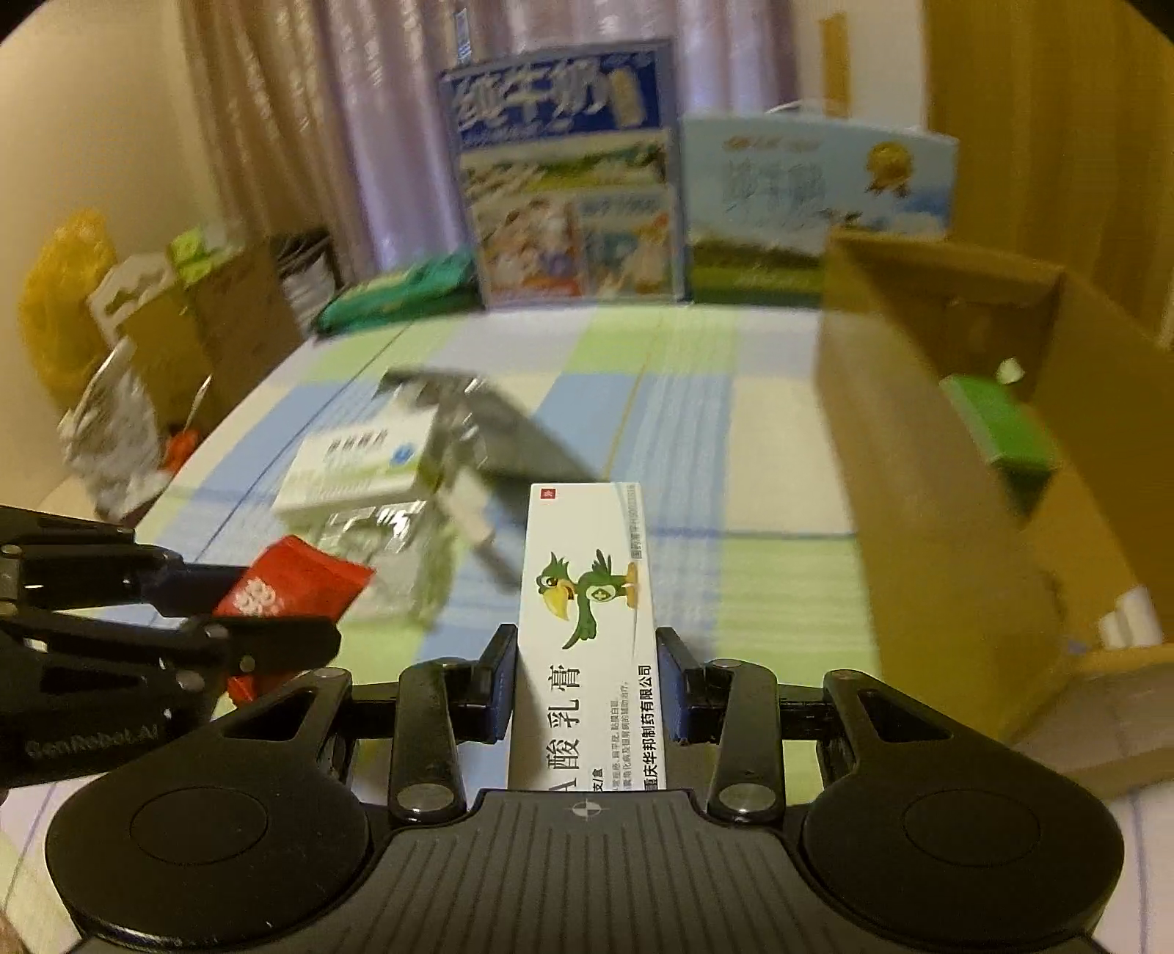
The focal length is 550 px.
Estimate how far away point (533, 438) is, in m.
0.329
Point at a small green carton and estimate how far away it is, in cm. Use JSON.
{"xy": [1004, 432], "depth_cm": 15.3}
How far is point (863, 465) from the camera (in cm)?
26.1
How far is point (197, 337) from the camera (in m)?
0.900
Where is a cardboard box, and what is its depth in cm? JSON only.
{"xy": [984, 601], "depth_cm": 12.3}
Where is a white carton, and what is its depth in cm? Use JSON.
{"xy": [588, 730], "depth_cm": 12.0}
